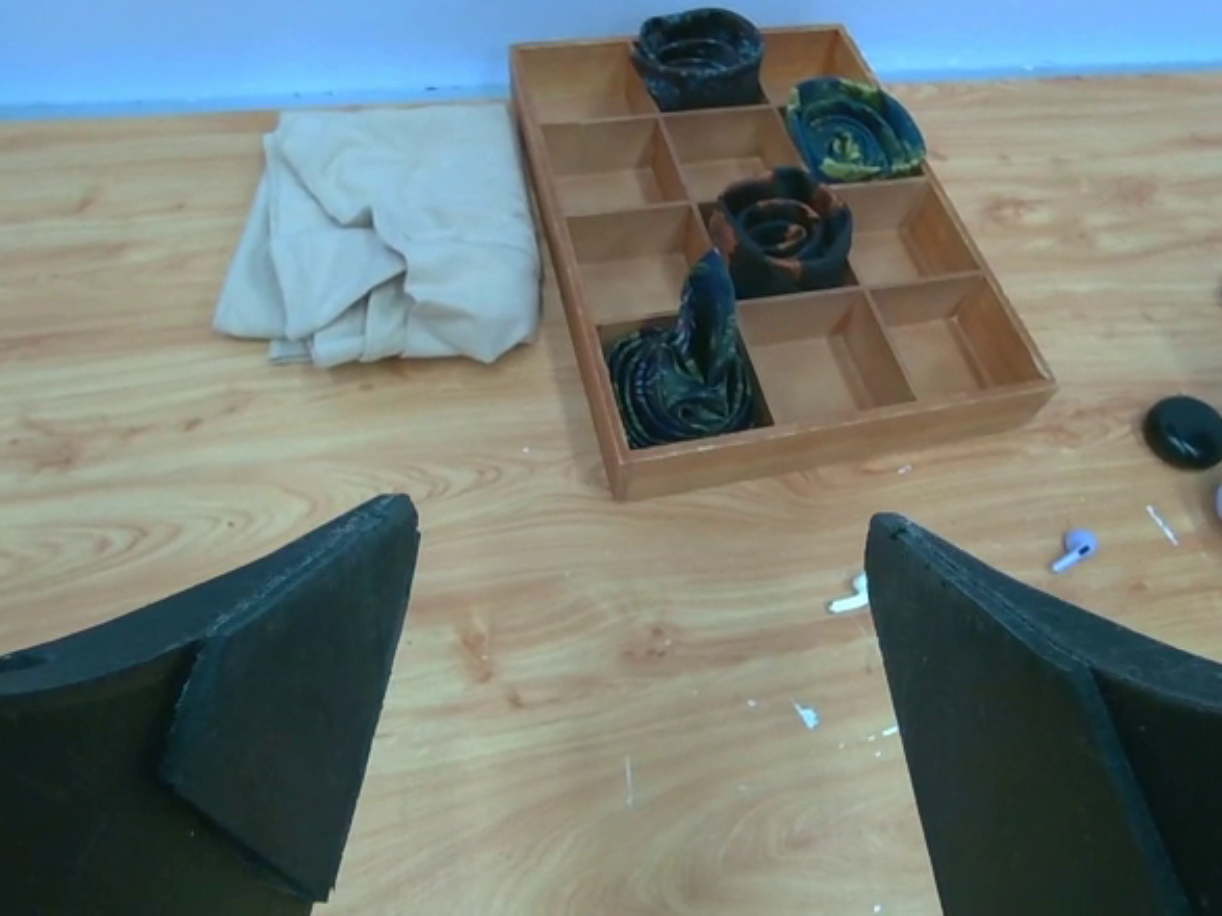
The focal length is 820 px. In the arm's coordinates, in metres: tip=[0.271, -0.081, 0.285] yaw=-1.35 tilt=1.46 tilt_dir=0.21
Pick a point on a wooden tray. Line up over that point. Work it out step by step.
Wooden tray: at (939, 348)
Going straight down, the gripper lands at: (591, 785)
Offset right in the picture ≈ 0.211 m
Offset up in the picture ≈ 0.268 m
Picture right, in the arm's axes = (cos(yaw), sin(yaw)) = (cos(-1.35), sin(-1.35)) = (0.219, -0.976)
Picture up, in the arm's axes = (-sin(yaw), cos(yaw)) = (0.976, 0.219)
Move = offset right · picture right + offset up · picture up = 0.211 · (0.219, -0.976) + 0.268 · (0.976, 0.219) = (0.308, -0.147) m
Goal = tip + move = (0.271, -0.081) + (0.308, -0.147) = (0.579, -0.228) m
Length of the move = √(0.308² + (-0.147)²) = 0.341 m
Already lined up (within 0.02 m)? 0.341 ≥ 0.02, so no
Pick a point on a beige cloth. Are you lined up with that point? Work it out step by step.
Beige cloth: at (388, 244)
Going straight down, the gripper lands at: (591, 785)
Offset right in the picture ≈ -0.126 m
Offset up in the picture ≈ 0.254 m
Picture right, in the arm's axes = (cos(yaw), sin(yaw)) = (cos(-1.35), sin(-1.35)) = (0.219, -0.976)
Picture up, in the arm's axes = (-sin(yaw), cos(yaw)) = (0.976, 0.219)
Move = offset right · picture right + offset up · picture up = -0.126 · (0.219, -0.976) + 0.254 · (0.976, 0.219) = (0.220, 0.179) m
Goal = tip + move = (0.271, -0.081) + (0.220, 0.179) = (0.491, 0.098) m
Length of the move = √(0.220² + 0.179²) = 0.284 m
Lined up (within 0.02 m)? 0.284 ≥ 0.02, so no
